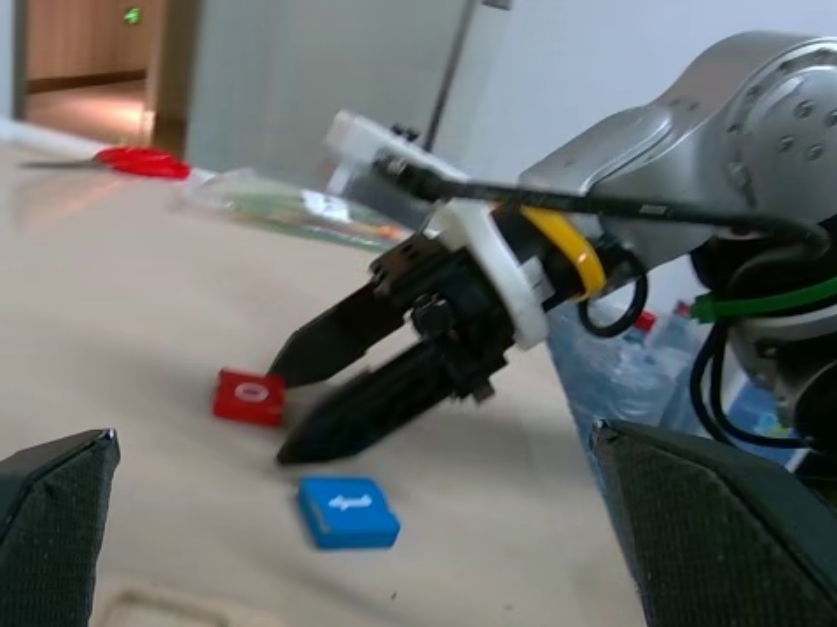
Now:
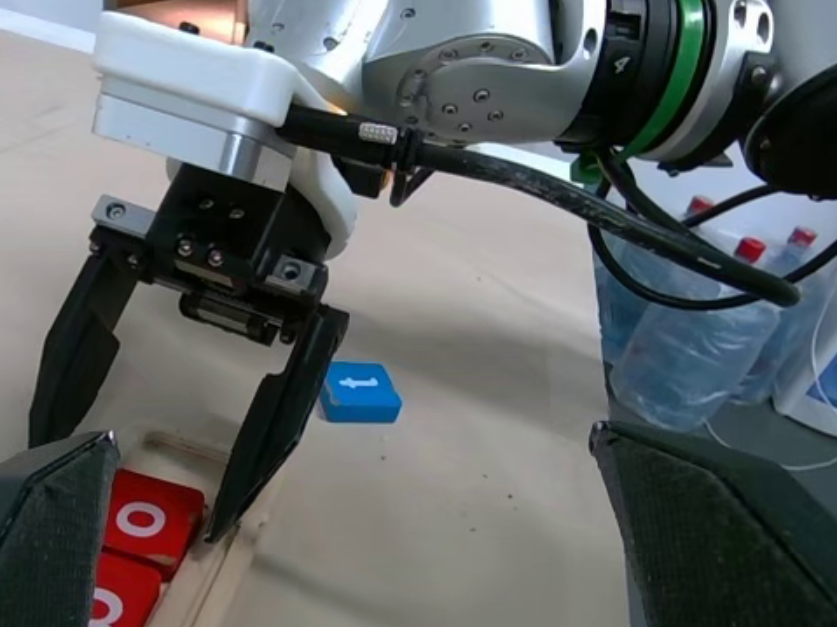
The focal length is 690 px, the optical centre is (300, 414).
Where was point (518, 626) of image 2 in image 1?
out of view
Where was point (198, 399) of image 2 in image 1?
[170, 537]
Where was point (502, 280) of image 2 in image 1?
hidden
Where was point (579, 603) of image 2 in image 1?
out of view
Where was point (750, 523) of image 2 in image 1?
on the gripper
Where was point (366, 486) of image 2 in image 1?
out of view
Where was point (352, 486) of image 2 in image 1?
out of view
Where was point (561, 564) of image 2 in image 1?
out of view
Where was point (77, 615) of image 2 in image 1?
on the gripper
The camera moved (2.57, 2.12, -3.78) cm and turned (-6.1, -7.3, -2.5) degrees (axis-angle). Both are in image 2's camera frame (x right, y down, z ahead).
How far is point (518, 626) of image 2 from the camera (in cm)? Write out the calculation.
Same point in image 1: out of view, so can't triangulate
Depth: about 21.4 cm
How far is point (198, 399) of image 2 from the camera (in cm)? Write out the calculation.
Same point in image 1: (170, 537)
Lens distortion: small
Corrected for the turn = (170, 537) rotated by (6.1, 7.3, 2.5) degrees = (257, 457)
Disparity in x = 257 - 198 = 59 px
Pixels from centre = 257 - 300 = -43 px
Depth = (focal length * move right - pixels from centre * move ahead) / disparity = (690 * 2.57 - (-43) * (-3.78)) / 59 = (1773.3 - 162.54) / 59 = 1610.76 / 59 = 27.3 cm
